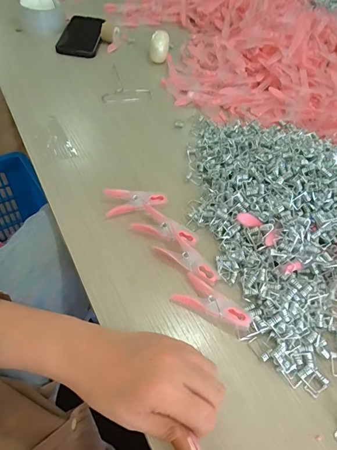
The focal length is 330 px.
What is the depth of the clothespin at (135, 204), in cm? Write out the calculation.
Edges: (104, 190), (167, 201)
Real span ≈ 8.0 cm
Span in the image = √((167 − 104)² + (201 − 190)²) = 64 px
Distance = focal length × real span / span in the image = 330 × 8.0 / 64 = 41.2 cm
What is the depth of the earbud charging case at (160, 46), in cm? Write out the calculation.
Edges: (161, 29), (157, 64)
Real span ≈ 6.8 cm
Span in the image = √((161 − 157)² + (64 − 29)²) = 35 px
Distance = focal length × real span / span in the image = 330 × 6.8 / 35 = 64.1 cm
